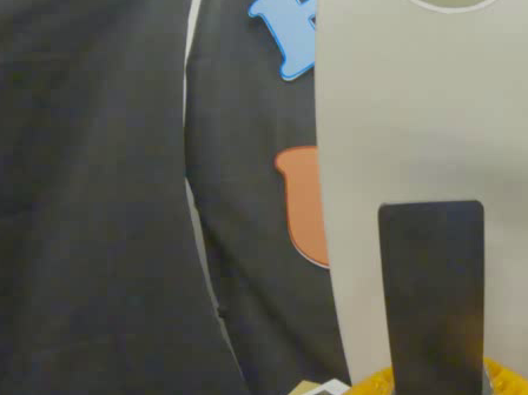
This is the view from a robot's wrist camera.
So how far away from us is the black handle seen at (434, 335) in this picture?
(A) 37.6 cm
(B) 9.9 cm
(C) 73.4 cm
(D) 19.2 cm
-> (B) 9.9 cm
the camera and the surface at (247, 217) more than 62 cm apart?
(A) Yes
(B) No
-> (A) Yes
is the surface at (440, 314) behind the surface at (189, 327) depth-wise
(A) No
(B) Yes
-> (A) No
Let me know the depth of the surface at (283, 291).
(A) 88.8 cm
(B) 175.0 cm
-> (A) 88.8 cm
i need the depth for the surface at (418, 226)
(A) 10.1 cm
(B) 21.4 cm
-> (A) 10.1 cm
